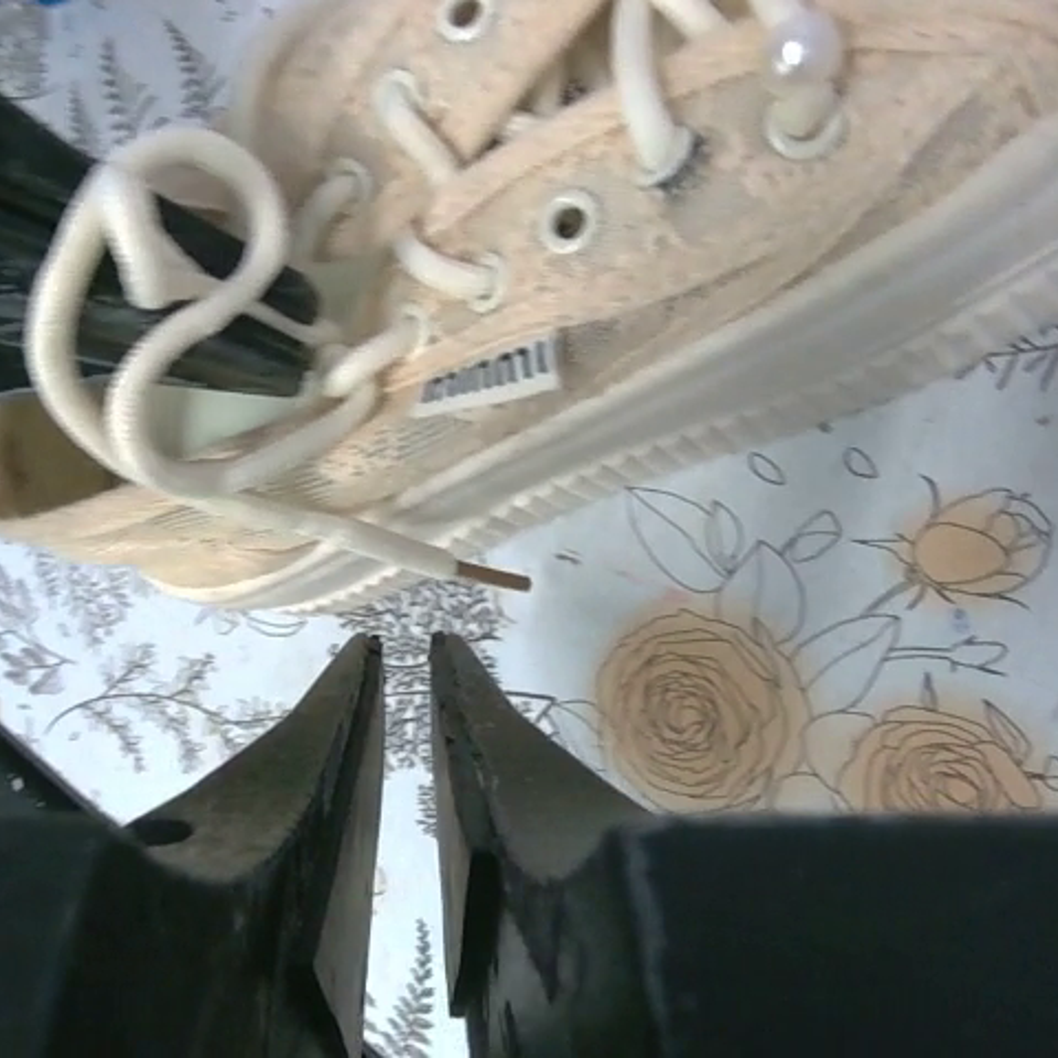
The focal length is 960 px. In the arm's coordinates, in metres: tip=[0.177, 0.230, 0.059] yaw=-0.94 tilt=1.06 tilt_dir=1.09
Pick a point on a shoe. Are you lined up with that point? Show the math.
Shoe: pixel (664, 221)
Where the gripper would land if lowered vertically: (578, 635)
Offset right in the image ~ 0.044 m
Offset up in the image ~ 0.058 m
Image right, in the arm's axes = (cos(yaw), sin(yaw)) = (cos(-0.94), sin(-0.94)) = (0.590, -0.808)
Image up, in the arm's axes = (-sin(yaw), cos(yaw)) = (0.808, 0.590)
Move = offset right * image right + offset up * image up = 0.044 * (0.590, -0.808) + 0.058 * (0.808, 0.590) = (0.073, -0.001) m
Goal = tip + move = (0.177, 0.230) + (0.073, -0.001) = (0.250, 0.229) m
Distance to move = sqrt(0.073**2 + (-0.001)**2) = 0.073 m
Lined up (within 0.02 m)? 0.073 >= 0.02, so no
